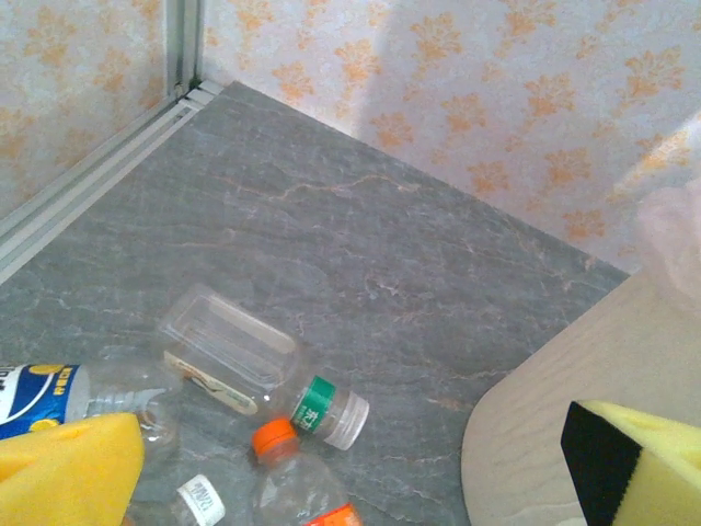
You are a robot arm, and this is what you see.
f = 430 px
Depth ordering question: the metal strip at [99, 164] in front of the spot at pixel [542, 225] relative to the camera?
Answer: yes
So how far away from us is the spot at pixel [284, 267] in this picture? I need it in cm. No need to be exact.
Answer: The spot at pixel [284, 267] sits about 42 cm away.
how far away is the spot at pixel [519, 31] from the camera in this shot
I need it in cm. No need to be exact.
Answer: It's 44 cm away.
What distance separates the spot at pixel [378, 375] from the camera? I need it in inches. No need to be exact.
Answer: Maybe 15 in.
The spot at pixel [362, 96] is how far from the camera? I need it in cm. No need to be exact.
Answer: Somewhere near 55 cm.
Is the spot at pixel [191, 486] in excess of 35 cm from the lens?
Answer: no
